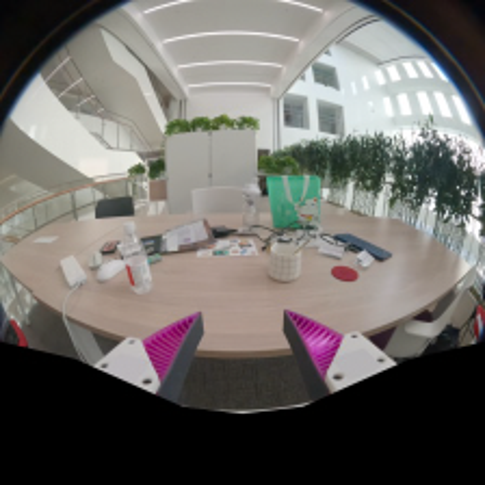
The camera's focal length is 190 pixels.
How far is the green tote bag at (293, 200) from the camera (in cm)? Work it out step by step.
Physical size ≈ 23.0 cm
Edges: (293, 176), (293, 226)
Size in pixels = 226 - 176 = 50 px
Depth = focal length * physical size / size in pixels = 190 * 23.0 / 50 = 87.4 cm
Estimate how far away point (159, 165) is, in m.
2.955
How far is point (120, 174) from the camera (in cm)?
372.0
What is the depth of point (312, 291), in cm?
42.7
